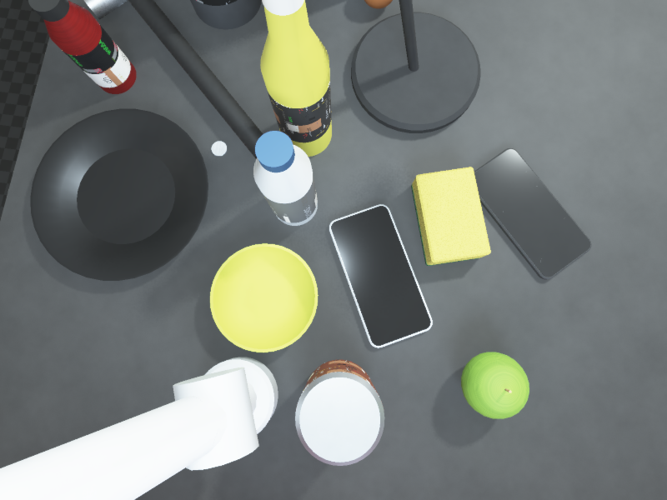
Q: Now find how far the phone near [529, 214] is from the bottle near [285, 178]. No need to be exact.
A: 29 cm.
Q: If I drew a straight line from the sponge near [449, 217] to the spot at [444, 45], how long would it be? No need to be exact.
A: 21 cm.
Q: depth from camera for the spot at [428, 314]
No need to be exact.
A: 45 cm.
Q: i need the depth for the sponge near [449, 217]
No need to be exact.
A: 44 cm.
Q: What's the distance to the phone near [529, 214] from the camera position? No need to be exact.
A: 47 cm.
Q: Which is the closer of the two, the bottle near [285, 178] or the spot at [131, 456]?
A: The spot at [131, 456].
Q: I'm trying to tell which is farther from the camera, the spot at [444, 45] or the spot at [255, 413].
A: The spot at [444, 45].
